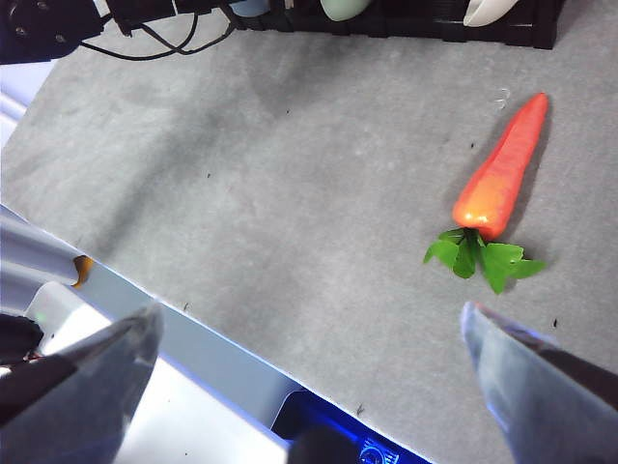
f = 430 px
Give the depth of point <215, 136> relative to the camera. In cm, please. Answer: Point <215, 136> appears at a camera distance of 54.4 cm.
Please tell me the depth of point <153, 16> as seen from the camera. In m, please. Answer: Seen from the camera, point <153, 16> lies at a depth of 0.385 m.
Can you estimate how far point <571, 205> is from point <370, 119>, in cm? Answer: The distance from point <370, 119> to point <571, 205> is 20.4 cm.
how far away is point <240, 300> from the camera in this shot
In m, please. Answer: Point <240, 300> is at a depth of 0.440 m.
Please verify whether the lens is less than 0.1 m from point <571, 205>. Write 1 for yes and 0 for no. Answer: 0
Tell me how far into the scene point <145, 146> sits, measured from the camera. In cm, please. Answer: The depth of point <145, 146> is 59.8 cm.
